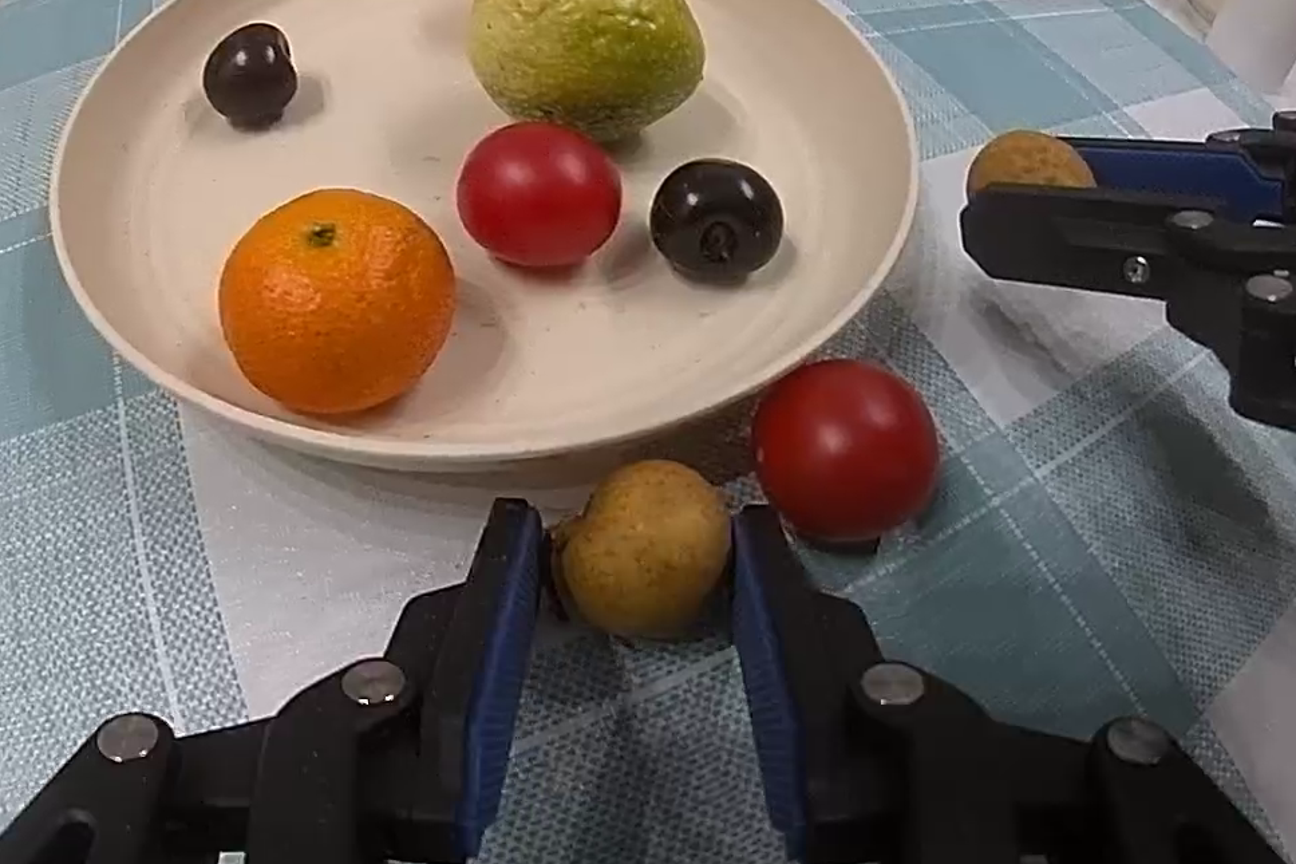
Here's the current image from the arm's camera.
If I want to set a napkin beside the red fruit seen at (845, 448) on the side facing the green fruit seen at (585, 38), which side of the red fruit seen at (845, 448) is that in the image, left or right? left
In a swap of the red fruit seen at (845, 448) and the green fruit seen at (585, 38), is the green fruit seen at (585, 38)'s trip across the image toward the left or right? right
